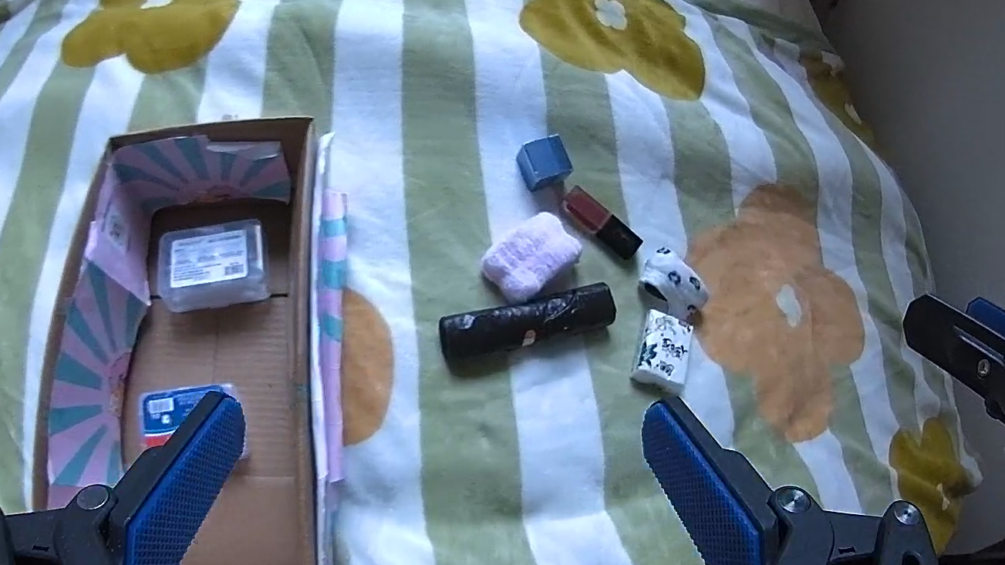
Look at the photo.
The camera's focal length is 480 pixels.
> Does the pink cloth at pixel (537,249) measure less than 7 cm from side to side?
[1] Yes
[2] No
1
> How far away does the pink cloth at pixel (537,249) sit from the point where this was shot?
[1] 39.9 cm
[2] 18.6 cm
1
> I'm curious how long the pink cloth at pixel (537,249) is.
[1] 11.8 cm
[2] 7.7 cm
2
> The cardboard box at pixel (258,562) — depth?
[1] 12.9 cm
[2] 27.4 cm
2
